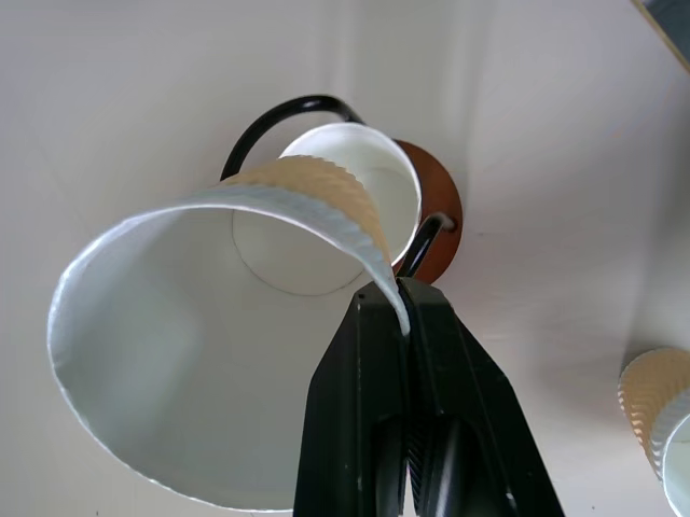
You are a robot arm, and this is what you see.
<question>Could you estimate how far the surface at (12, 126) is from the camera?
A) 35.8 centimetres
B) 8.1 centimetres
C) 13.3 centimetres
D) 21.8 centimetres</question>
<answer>A</answer>
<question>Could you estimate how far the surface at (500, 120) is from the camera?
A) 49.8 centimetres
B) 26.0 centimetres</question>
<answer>B</answer>
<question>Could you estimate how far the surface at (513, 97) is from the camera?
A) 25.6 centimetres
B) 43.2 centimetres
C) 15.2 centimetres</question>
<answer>A</answer>
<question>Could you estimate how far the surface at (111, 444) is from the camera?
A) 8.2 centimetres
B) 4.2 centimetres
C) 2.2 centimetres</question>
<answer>A</answer>
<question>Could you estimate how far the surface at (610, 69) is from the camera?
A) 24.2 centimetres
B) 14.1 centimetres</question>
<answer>A</answer>
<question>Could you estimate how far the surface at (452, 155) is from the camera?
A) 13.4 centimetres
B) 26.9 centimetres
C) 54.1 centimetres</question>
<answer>B</answer>
